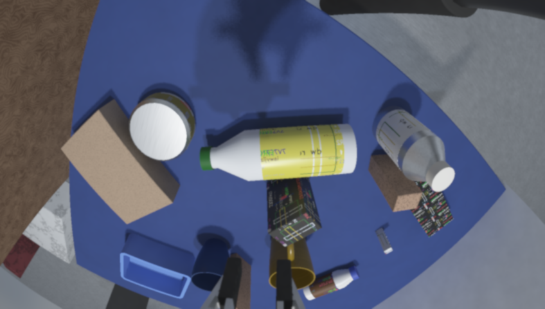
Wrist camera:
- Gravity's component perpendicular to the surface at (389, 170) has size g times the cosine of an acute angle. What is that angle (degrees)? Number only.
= 90
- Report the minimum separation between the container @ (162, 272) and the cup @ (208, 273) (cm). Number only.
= 3.3
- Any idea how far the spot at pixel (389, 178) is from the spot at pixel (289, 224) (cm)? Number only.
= 14.2
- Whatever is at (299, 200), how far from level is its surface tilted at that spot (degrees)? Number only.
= 90
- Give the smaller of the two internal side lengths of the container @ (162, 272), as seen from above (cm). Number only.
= 10.2
